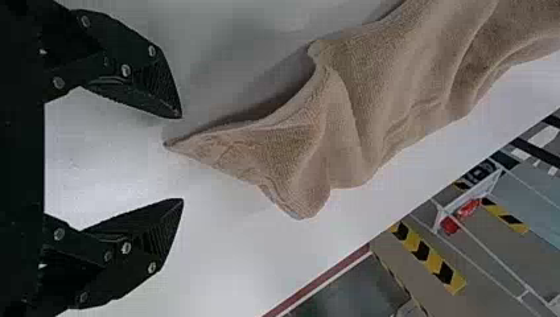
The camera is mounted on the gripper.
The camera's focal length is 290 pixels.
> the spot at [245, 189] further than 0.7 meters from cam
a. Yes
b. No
b
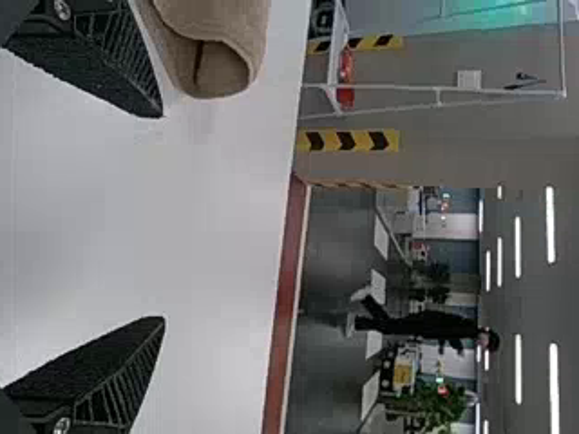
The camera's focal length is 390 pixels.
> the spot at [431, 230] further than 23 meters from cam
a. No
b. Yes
a
